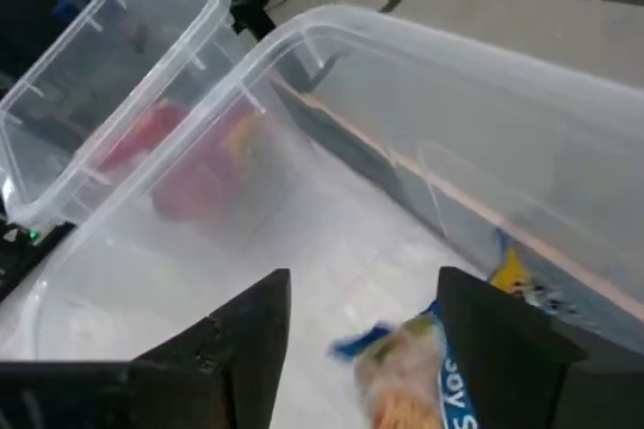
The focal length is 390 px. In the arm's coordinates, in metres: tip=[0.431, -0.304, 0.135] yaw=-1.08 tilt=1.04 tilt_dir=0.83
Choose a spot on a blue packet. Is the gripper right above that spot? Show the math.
Blue packet: pixel (421, 365)
Going straight down, the gripper lands at: (470, 377)
Offset right in the picture ≈ -0.017 m
Offset up in the picture ≈ 0.001 m
Picture right, in the arm's axes = (cos(yaw), sin(yaw)) = (cos(-1.08), sin(-1.08)) = (0.471, -0.882)
Picture up, in the arm's axes = (-sin(yaw), cos(yaw)) = (0.882, 0.471)
Move = offset right × picture right + offset up × picture up = -0.017 × (0.471, -0.882) + 0.001 × (0.882, 0.471) = (-0.007, 0.015) m
Goal = tip + move = (0.431, -0.304) + (-0.007, 0.015) = (0.424, -0.289) m
Distance to move = √((-0.007)² + 0.015²) = 0.017 m
Lined up (within 0.02 m)? 0.017 < 0.02, so yes
